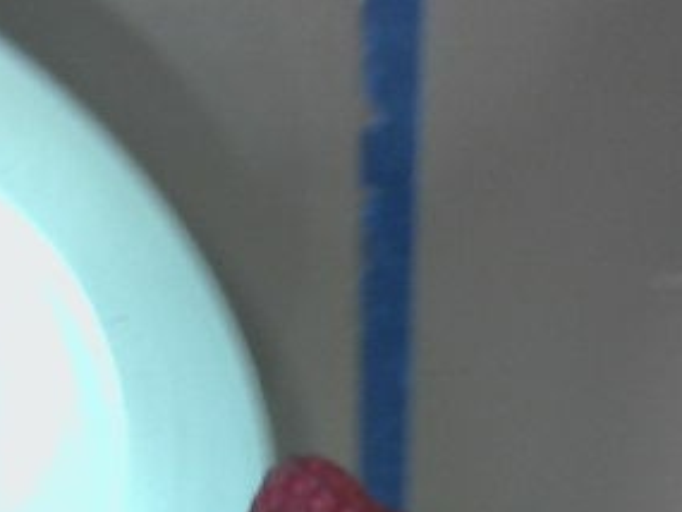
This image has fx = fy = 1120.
Give me the range from the camera to the spot at x=257, y=252. (Unit: centimeters) Roughly is fine.

Along the camera's viewing axis, the spot at x=257, y=252 is 20cm out.

What's the distance to the spot at x=515, y=271 from the camera position (centimeters)? Roughly is fine.

Relative to the camera, the spot at x=515, y=271 sits at a depth of 20cm.

Tell me if the spot at x=666, y=94 is beyond 11cm from the camera. Answer yes or no.

Yes

Is the separation between the spot at x=379, y=104 and the camera under 40cm? Answer yes or no.

Yes

Quick one: depth of the spot at x=151, y=8 (centimeters)? Roughly is fine.

From where the picture was taken, the spot at x=151, y=8 is about 18cm away.

how far between the spot at x=515, y=271 and the spot at x=178, y=501
(Unit: centimeters) Roughly is fine.

From the spot at x=515, y=271 to the spot at x=178, y=501 it is 7cm.

Looking at this photo, what's the depth of the spot at x=178, y=501 (centimeters)? Roughly is fine.

The scene depth at the spot at x=178, y=501 is 20cm.

